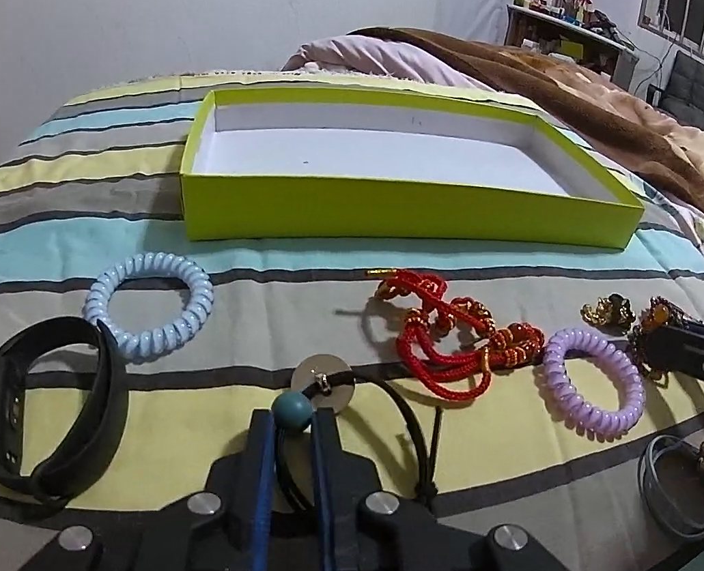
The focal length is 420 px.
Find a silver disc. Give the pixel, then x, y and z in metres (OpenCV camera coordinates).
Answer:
[328, 387], at (-0.007, 0.033, 0.135)

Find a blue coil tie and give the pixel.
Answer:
(149,308)

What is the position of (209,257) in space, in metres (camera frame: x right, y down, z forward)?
(-0.063, -0.013, 0.179)

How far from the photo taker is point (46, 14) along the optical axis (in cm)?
72.8

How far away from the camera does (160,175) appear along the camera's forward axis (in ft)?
0.763

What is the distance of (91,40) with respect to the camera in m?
0.868

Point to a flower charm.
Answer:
(683,486)

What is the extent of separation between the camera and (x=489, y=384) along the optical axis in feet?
0.486

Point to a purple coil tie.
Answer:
[594,383]

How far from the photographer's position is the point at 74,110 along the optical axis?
0.331 meters

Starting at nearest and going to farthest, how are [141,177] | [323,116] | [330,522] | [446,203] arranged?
[330,522] < [446,203] < [141,177] < [323,116]

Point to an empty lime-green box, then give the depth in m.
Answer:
[406, 206], 0.194 m

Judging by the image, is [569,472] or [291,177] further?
[291,177]

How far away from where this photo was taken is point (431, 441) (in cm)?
12.8

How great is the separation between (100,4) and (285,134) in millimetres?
1068

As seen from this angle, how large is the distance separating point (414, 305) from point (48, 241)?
7.18 inches

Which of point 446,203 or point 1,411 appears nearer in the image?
point 1,411

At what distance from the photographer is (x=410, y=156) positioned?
0.933 feet

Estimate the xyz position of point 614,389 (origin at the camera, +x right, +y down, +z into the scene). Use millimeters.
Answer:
(117, 42, 153)

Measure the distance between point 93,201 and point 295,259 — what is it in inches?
5.01

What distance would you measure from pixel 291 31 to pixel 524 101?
110.6 centimetres

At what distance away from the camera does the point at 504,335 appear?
15.7 centimetres

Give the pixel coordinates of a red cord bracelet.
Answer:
(454, 342)
